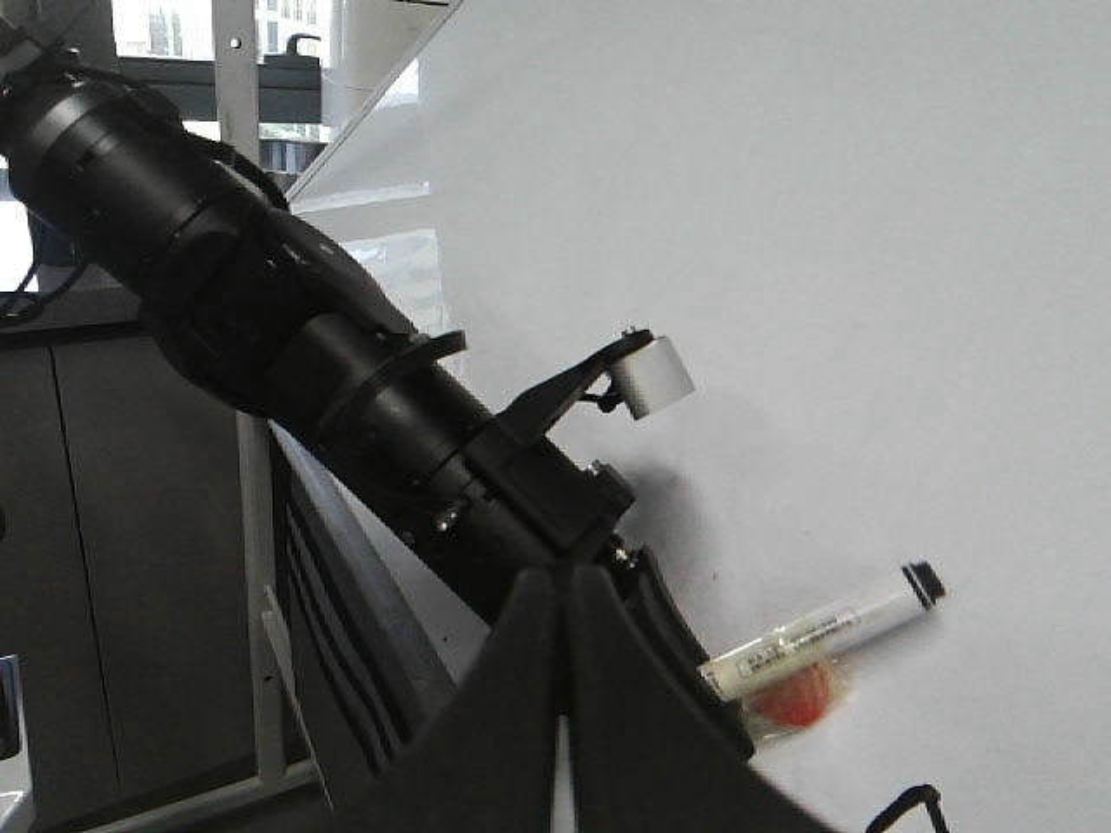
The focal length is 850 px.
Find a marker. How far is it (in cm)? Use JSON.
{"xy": [846, 623], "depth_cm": 30.2}
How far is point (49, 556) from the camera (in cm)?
95.8
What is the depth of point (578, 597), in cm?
10.3
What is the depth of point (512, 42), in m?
0.710
